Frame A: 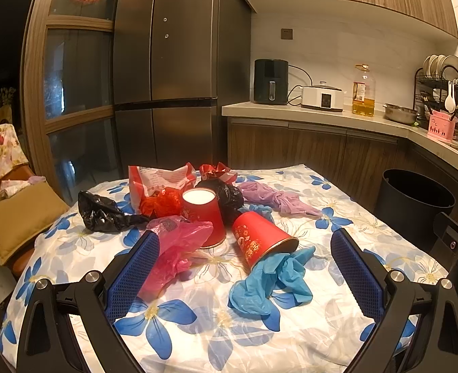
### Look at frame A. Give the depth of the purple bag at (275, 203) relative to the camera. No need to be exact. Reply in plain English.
0.41 meters or so.

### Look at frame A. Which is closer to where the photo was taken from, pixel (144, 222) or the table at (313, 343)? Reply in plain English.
The table at (313, 343) is in front.

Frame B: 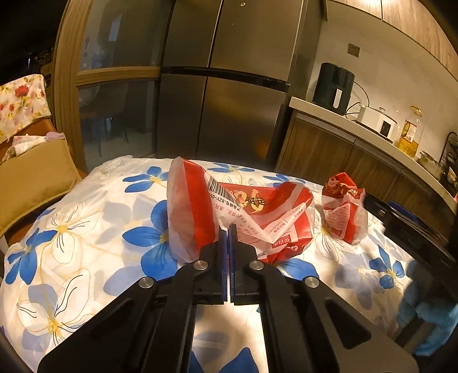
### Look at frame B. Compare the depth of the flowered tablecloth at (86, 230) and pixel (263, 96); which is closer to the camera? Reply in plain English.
The flowered tablecloth at (86, 230), I think.

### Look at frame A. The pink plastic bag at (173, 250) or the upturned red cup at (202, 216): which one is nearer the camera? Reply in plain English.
The pink plastic bag, it seems.

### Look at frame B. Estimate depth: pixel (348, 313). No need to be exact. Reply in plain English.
About 0.04 meters.

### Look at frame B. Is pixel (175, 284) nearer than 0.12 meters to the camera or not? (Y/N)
Y

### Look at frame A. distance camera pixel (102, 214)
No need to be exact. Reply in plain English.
Around 0.33 meters.

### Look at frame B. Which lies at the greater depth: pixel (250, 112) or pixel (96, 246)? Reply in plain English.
It would be pixel (250, 112).

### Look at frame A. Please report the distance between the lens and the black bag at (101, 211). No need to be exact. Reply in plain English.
About 0.33 meters from the camera.

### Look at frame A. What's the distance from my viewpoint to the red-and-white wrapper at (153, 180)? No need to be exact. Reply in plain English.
0.41 meters, roughly.

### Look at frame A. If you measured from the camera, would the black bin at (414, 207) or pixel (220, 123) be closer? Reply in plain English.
Looks like the black bin at (414, 207).

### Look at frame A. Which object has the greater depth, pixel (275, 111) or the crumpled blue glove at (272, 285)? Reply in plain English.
Pixel (275, 111), I'd say.

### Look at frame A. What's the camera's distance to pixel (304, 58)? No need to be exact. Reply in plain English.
I'd say 1.24 meters.

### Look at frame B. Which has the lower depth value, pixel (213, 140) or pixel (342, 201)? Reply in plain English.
Pixel (342, 201) is nearer.

